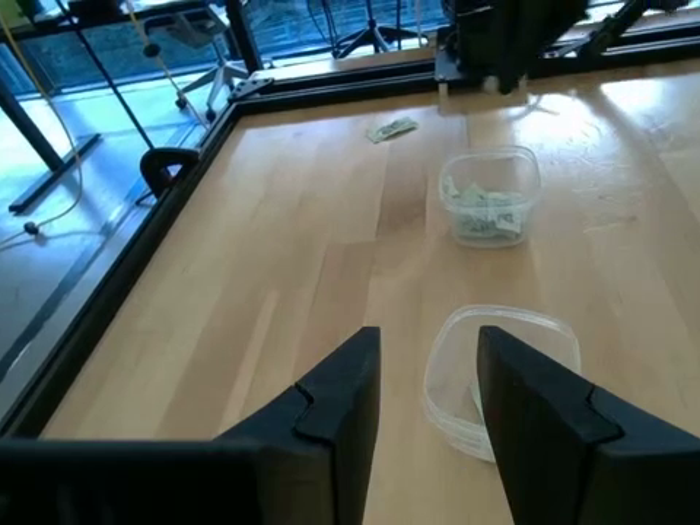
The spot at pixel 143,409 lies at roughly 37.2 centimeters from the camera.
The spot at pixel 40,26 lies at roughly 194.3 centimeters from the camera.
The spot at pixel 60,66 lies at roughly 351.4 centimeters from the camera.
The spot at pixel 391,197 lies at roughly 50.5 centimeters from the camera.
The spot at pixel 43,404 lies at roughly 38.4 centimeters from the camera.
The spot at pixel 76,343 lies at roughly 42.4 centimeters from the camera.
